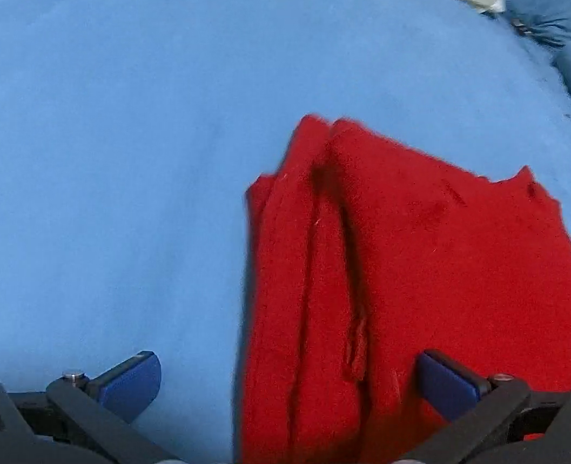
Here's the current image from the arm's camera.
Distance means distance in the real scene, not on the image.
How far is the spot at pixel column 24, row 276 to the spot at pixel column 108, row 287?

3.3 cm

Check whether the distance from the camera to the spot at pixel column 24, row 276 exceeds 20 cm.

no

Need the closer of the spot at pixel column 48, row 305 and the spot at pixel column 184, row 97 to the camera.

the spot at pixel column 48, row 305

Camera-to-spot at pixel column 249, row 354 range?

14.0 cm

